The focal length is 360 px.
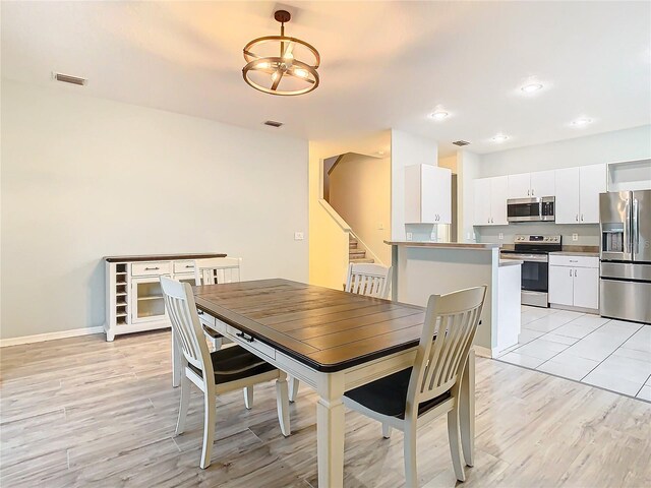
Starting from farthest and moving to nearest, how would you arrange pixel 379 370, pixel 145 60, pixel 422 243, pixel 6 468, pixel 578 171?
pixel 578 171 > pixel 422 243 > pixel 145 60 > pixel 6 468 > pixel 379 370

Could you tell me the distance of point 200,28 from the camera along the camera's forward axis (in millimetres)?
2656

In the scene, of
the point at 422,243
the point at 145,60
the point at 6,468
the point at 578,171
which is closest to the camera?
the point at 6,468

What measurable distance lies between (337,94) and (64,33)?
7.85 feet

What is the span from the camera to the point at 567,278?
5328 millimetres

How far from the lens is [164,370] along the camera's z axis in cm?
307

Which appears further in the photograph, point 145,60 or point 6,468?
point 145,60

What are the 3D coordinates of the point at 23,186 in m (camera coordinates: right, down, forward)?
(-3.10, -0.59, 3.72)

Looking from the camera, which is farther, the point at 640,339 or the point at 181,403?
the point at 640,339

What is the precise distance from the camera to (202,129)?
4.79 metres

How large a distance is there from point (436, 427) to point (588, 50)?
3.14 metres

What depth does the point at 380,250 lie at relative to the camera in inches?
286

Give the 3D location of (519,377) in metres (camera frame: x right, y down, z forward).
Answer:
(1.56, 1.07, 2.91)

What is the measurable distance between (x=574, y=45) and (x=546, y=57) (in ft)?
0.70

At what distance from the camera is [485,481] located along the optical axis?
1.69 metres

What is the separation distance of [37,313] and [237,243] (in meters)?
2.35

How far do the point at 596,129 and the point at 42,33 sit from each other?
21.6 ft

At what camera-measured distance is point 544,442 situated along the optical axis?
2008mm

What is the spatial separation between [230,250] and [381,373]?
4.03 metres

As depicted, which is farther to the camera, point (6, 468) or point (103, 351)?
point (103, 351)

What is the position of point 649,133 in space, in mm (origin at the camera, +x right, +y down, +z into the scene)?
(4539, -1546, 5070)

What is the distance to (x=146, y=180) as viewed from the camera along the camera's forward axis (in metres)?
4.40

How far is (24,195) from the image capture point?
3727 millimetres
